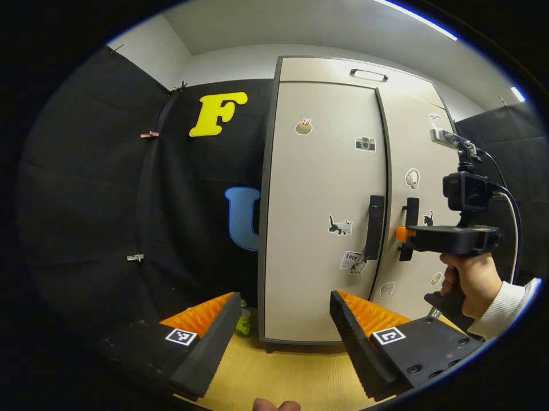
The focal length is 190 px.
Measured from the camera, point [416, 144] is 322mm away.
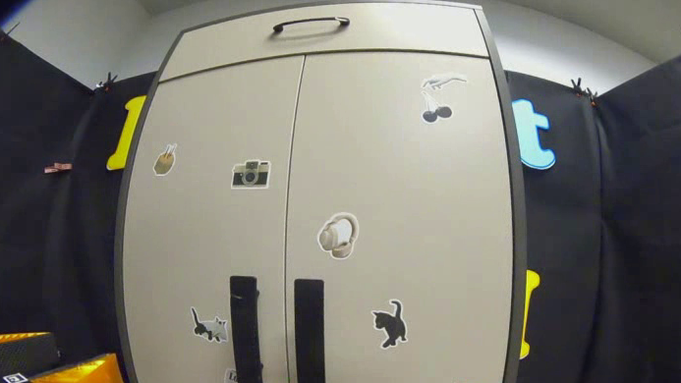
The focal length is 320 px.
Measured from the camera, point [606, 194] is 745mm away.
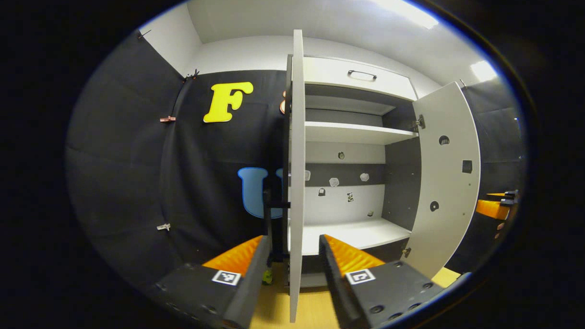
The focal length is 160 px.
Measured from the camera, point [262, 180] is 178mm away.
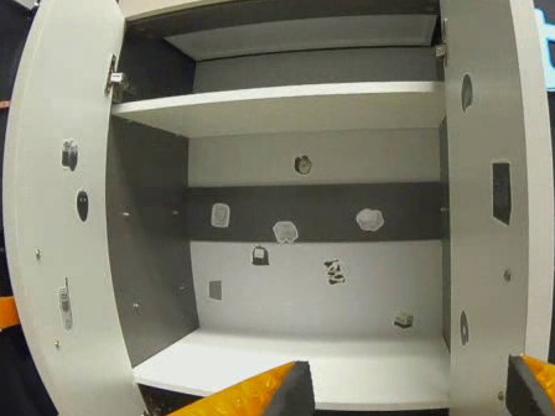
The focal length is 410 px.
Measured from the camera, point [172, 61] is 681mm away.
